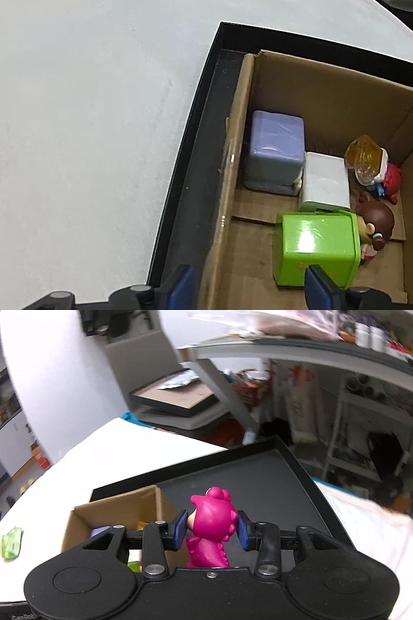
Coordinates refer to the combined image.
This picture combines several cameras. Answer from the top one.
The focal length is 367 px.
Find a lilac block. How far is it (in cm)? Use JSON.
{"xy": [277, 148], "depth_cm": 23.2}
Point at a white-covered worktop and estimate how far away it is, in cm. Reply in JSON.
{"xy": [57, 93], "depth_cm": 29.5}
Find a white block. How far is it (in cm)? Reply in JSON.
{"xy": [323, 181], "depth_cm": 25.1}
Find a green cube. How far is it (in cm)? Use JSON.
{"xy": [315, 245], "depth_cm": 20.8}
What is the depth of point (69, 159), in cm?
26.4
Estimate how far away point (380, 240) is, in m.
0.222
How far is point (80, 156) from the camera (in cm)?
26.6
